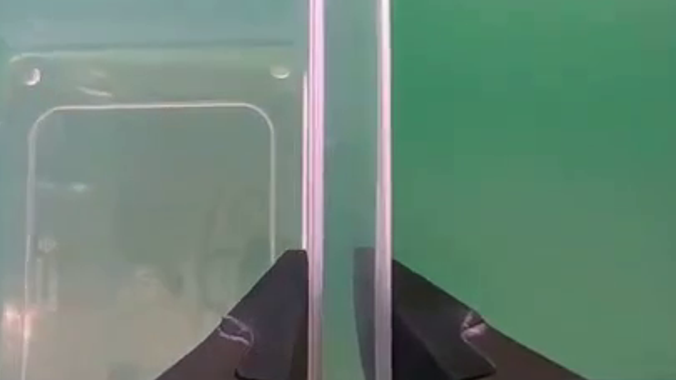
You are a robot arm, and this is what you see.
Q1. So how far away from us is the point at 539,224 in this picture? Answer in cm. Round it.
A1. From the viewpoint of this photo, the point at 539,224 is 24 cm away.

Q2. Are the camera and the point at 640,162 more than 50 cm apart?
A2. nope

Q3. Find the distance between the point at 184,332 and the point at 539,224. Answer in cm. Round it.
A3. Between the point at 184,332 and the point at 539,224, the distance is 16 cm.

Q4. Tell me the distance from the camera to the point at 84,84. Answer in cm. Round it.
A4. Judging by eye, the point at 84,84 is 24 cm from the camera.

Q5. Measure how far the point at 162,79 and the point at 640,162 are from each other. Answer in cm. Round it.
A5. The point at 162,79 and the point at 640,162 are 22 cm apart.

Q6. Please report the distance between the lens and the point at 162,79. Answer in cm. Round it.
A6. Seen from the camera, the point at 162,79 lies at a depth of 24 cm.

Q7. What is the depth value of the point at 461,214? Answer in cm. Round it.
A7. The range from the camera to the point at 461,214 is 24 cm.

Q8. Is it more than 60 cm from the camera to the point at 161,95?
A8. nope

